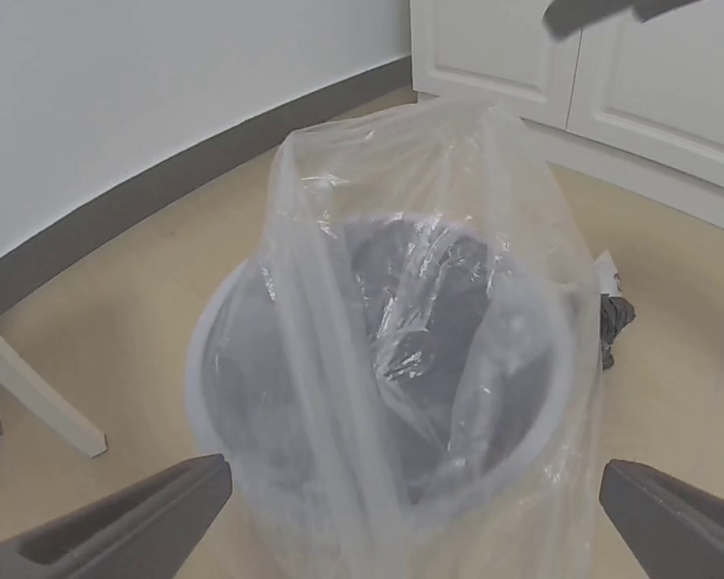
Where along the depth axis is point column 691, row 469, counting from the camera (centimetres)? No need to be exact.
34
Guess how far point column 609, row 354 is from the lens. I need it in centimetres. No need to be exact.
45
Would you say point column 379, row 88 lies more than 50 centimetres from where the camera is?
Yes.
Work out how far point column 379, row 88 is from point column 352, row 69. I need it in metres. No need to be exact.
0.13
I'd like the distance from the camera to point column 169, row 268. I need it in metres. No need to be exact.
0.69
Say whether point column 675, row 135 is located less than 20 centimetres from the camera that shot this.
No.
